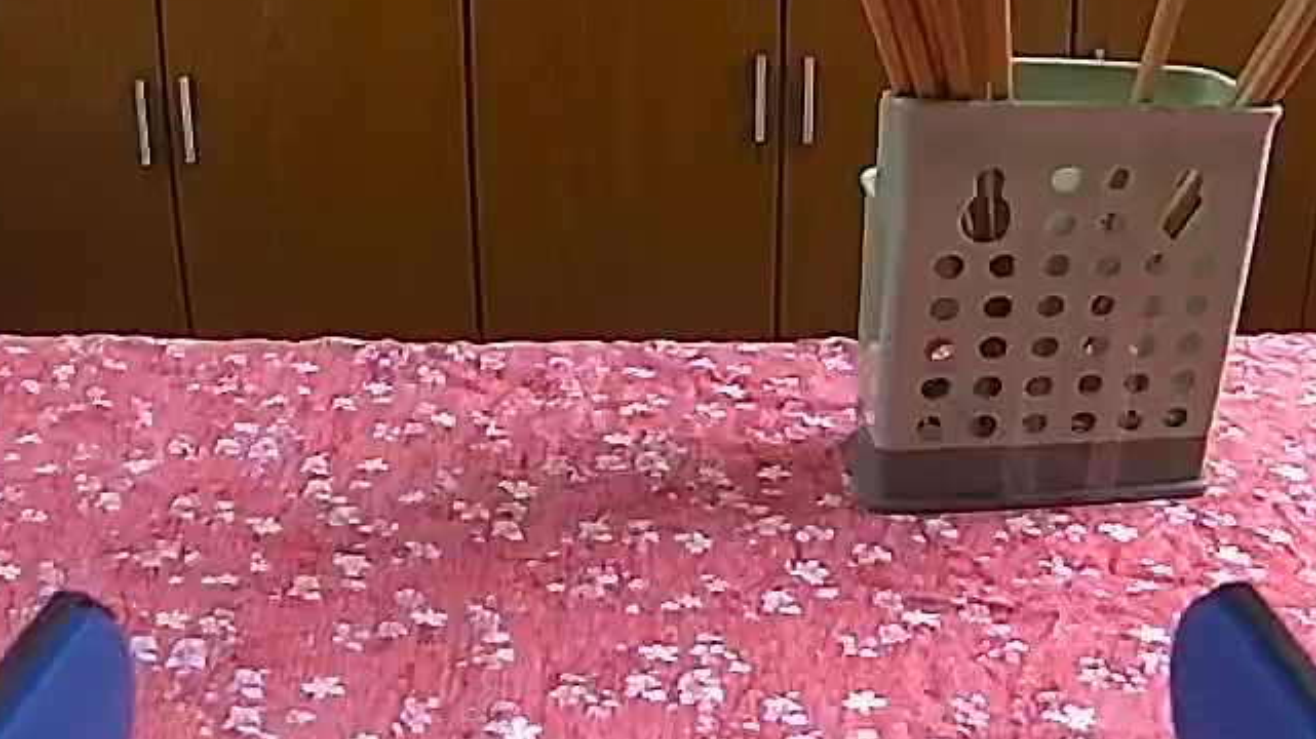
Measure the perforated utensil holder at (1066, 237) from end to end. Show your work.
Real span ≈ 15.9 cm
Edge pixels: (1046, 502), (1080, 62)
Span in the image = √((1080 - 1046)² + (502 - 62)²) = 441 px
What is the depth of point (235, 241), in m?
1.563
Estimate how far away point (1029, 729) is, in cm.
31.2
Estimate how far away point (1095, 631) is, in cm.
35.5
